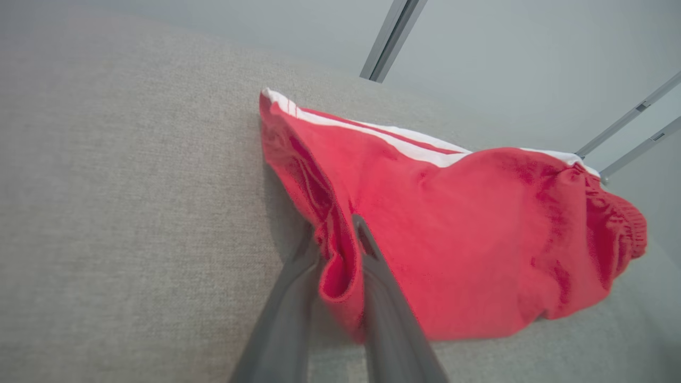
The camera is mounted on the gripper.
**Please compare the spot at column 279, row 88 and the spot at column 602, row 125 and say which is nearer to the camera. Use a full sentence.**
In the comparison between the spot at column 279, row 88 and the spot at column 602, row 125, the closer to the camera is the spot at column 279, row 88.

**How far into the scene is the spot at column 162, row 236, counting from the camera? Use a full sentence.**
Along the camera's viewing axis, the spot at column 162, row 236 is 11.5 centimetres out.

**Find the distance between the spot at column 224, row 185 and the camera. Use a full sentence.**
The distance from the camera to the spot at column 224, row 185 is 14.2 centimetres.

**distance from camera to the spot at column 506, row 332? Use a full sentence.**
From the lens, the spot at column 506, row 332 is about 15.8 centimetres away.

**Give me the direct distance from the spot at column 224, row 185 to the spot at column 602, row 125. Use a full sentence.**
In the real scene, the spot at column 224, row 185 and the spot at column 602, row 125 are separated by 140.2 centimetres, point to point.

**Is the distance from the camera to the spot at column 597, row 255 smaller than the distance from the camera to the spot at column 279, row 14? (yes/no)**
Yes

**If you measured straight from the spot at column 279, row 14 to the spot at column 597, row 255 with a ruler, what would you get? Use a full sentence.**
The distance of the spot at column 279, row 14 from the spot at column 597, row 255 is about 59.6 centimetres.

